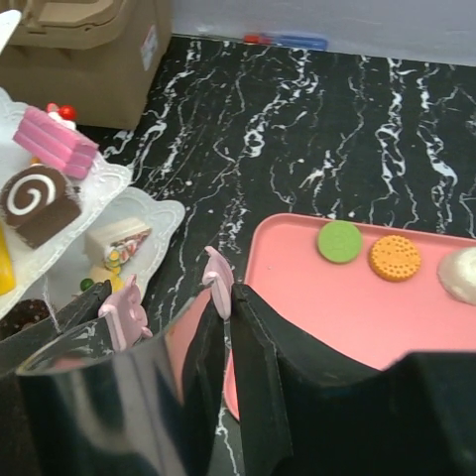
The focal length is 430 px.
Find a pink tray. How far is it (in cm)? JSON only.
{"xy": [384, 319], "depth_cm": 41.0}
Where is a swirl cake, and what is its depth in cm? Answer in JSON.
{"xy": [37, 202], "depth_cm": 32.5}
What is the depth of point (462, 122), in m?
0.510
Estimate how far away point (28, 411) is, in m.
0.069
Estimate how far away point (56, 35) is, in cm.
41.0
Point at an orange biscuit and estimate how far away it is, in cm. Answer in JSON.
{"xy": [393, 253], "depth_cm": 42.9}
